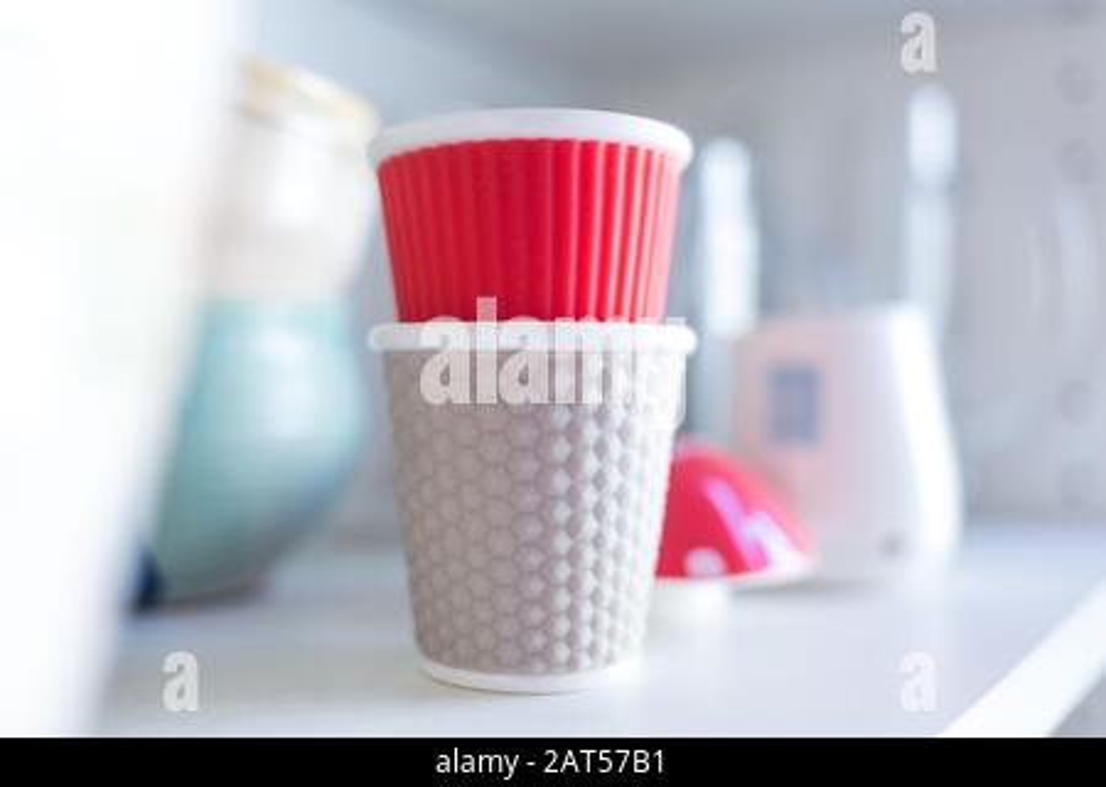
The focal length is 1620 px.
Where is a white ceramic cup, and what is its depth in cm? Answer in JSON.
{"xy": [854, 436], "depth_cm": 54.7}
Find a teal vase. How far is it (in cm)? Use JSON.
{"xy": [256, 441], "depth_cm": 48.5}
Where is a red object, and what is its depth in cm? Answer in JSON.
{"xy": [529, 229], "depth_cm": 39.8}
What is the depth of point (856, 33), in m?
0.735
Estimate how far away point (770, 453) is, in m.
0.564
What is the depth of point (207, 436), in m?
0.476
